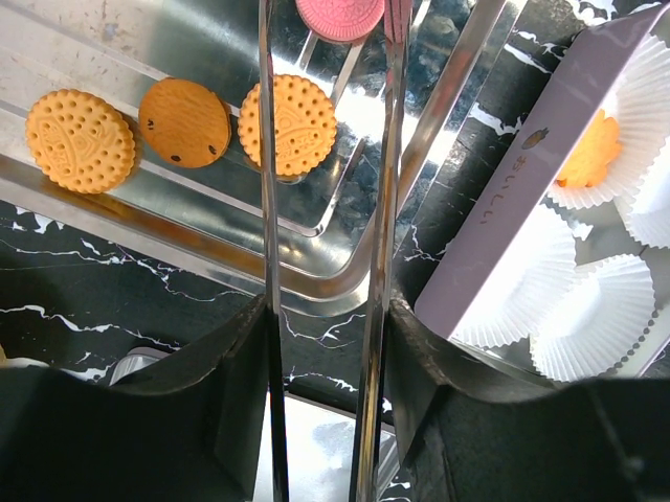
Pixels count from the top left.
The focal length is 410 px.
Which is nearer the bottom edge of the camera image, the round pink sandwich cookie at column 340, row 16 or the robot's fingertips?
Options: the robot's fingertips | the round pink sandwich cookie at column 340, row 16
the robot's fingertips

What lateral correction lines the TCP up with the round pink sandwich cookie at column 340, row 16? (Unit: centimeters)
Right 0.3 centimeters

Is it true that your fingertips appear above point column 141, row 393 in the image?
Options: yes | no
yes

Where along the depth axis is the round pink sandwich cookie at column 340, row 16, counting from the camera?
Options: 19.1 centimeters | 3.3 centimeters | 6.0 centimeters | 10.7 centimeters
19.1 centimeters

